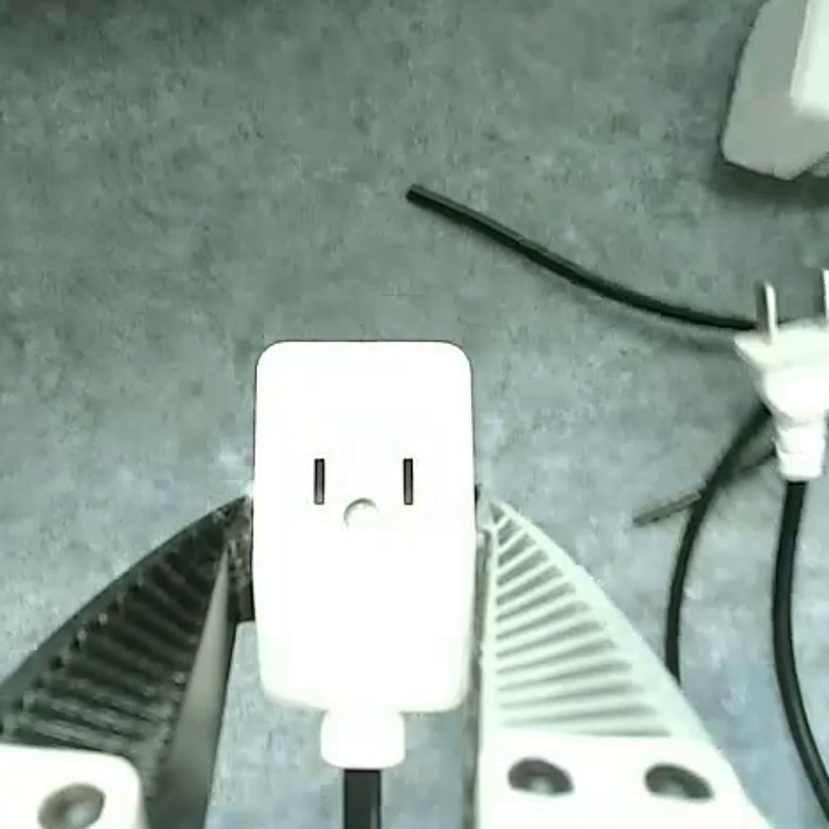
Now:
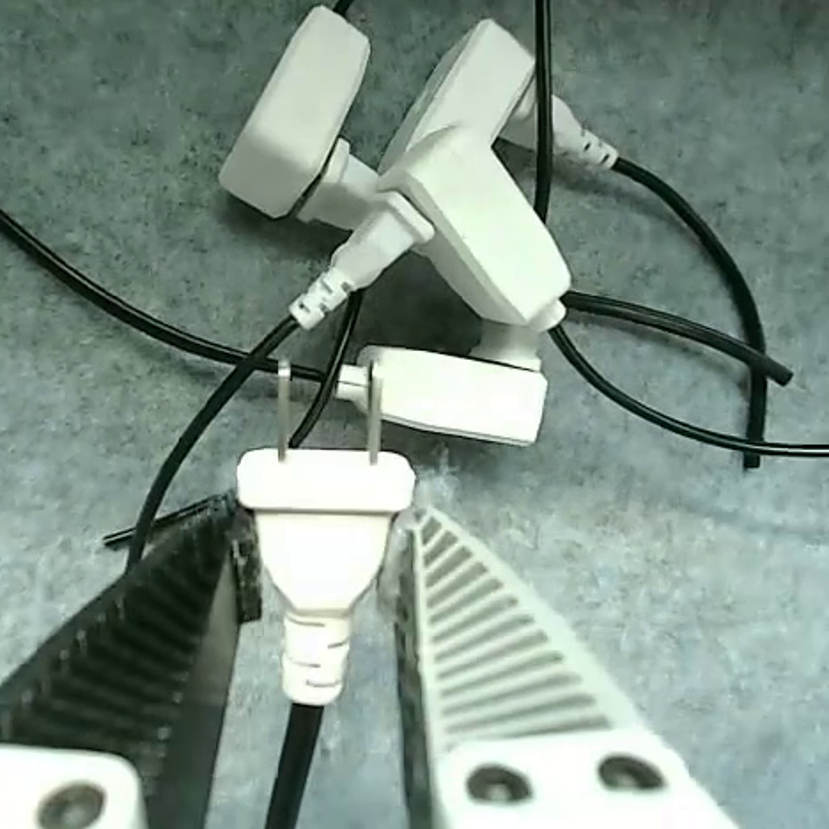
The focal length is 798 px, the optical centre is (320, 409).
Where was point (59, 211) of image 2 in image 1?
[550, 213]
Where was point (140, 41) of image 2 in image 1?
[606, 27]
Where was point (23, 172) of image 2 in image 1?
[512, 184]
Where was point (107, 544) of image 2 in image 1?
[636, 523]
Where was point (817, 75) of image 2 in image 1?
out of view
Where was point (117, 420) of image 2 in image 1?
[631, 404]
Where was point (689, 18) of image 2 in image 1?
out of view
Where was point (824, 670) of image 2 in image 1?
out of view
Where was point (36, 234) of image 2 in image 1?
[531, 241]
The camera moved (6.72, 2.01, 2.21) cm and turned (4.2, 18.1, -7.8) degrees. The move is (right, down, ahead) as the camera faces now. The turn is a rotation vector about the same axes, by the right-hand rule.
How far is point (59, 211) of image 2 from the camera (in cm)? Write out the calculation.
Match in image 1: (550, 213)
Lens distortion: small
Corrected for the turn = (550, 213) rotated by (-4.2, -18.1, 7.8) degrees = (310, 296)
Disparity in x = 310 - 59 = 251 px
Pixels from centre = 310 - 320 = -10 px
Depth = (focal length · move right - pixels from centre · move ahead) / disparity = (798 · 6.72 - (-10) · 2.21) / 251 = (5362.56 - (-22.1)) / 251 = 5384.66 / 251 = 21.5 cm
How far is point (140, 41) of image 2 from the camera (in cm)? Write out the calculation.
Match in image 1: (606, 27)
Lens distortion: small
Corrected for the turn = (606, 27) rotated by (-4.2, -18.1, 7.8) degrees = (379, 141)
Disparity in x = 379 - 140 = 239 px
Pixels from centre = 379 - 320 = 59 px
Depth = (focal length · move right - pixels from centre · move ahead) / disparity = (798 · 6.72 - 59 · 2.21) / 239 = (5362.56 - 130.39) / 239 = 5232.17 / 239 = 21.9 cm
